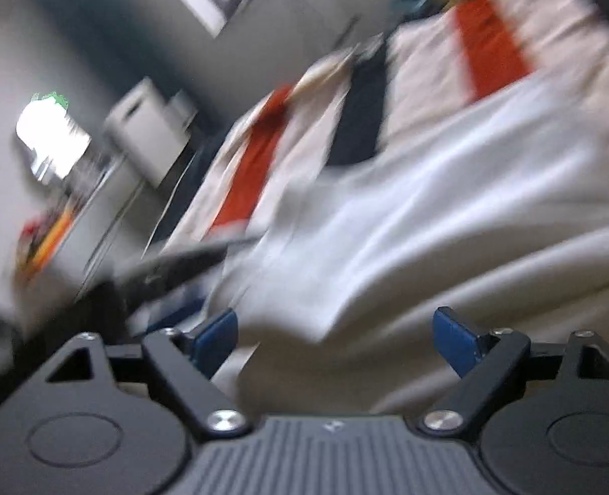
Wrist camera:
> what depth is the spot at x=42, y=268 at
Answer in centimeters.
112.1cm
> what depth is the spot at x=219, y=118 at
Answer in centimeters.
205.9cm
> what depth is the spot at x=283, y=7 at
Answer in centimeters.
154.0cm
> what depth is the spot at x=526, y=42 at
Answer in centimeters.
35.9cm
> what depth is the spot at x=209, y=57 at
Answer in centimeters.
178.7cm
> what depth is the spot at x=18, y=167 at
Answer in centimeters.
141.2cm
